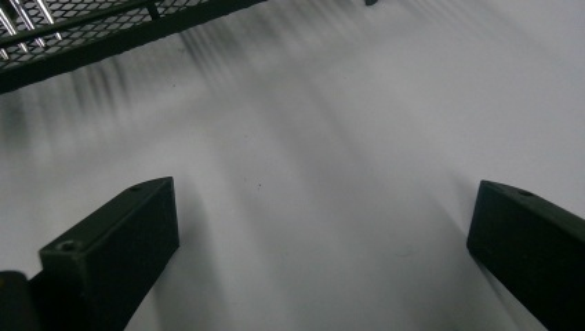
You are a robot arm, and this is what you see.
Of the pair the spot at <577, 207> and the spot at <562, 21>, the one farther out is the spot at <562, 21>.
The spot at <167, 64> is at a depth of 130 mm.
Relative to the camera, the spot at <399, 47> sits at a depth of 135 mm.
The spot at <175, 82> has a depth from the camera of 125 mm.
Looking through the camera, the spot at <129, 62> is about 130 mm away.
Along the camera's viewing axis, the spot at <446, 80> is 126 mm out.
